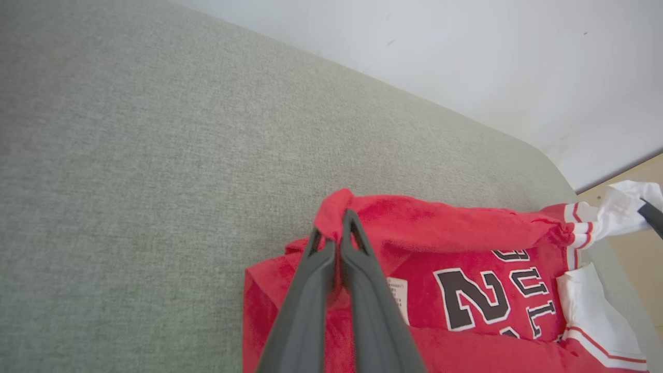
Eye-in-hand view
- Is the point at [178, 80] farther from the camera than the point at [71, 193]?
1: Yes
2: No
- 1
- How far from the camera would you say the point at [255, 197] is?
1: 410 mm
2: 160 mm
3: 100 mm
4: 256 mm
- 2
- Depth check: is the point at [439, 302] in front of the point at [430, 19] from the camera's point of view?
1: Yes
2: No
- 1
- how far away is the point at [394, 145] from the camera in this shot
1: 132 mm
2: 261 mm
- 2
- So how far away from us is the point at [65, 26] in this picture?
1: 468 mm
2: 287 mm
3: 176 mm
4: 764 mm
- 3
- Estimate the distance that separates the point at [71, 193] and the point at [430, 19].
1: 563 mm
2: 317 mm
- 1
